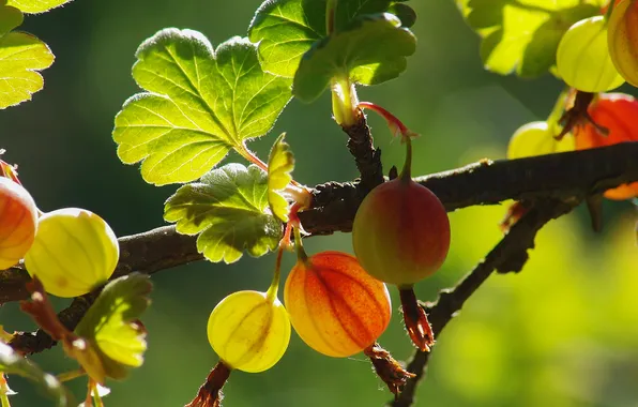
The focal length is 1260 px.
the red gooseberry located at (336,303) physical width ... 0.014 metres
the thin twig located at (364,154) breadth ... 0.004 metres
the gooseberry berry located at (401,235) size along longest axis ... 0.033 metres
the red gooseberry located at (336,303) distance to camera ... 0.189 metres
